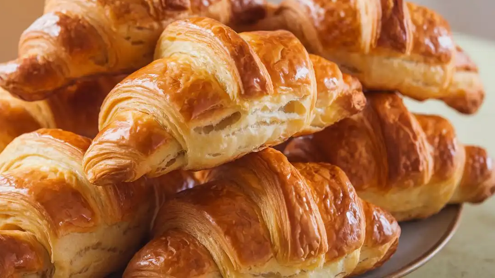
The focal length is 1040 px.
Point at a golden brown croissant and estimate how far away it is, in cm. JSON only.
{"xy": [215, 101], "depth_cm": 45.6}
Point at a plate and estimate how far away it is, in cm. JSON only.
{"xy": [398, 266], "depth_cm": 49.4}
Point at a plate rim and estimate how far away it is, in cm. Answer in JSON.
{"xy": [399, 273], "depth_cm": 48.4}
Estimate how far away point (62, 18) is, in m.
0.52
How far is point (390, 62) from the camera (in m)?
0.54
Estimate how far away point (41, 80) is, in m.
0.51
